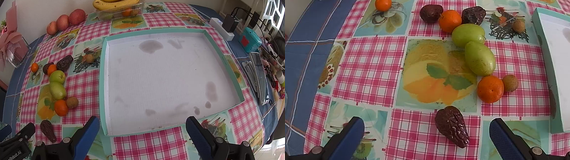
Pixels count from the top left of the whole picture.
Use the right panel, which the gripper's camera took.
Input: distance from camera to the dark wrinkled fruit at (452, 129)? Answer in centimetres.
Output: around 16.3 centimetres
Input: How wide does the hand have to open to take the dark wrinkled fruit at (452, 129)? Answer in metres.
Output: around 0.030 metres
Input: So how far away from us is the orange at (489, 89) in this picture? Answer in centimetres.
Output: around 17.4 centimetres
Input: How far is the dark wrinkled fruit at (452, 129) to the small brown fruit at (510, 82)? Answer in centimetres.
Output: around 9.9 centimetres
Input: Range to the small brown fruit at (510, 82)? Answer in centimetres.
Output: around 17.9 centimetres
